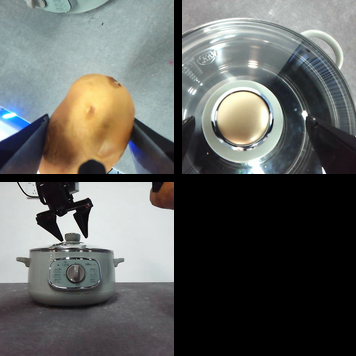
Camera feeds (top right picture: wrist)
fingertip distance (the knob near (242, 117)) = 1.1 centimetres
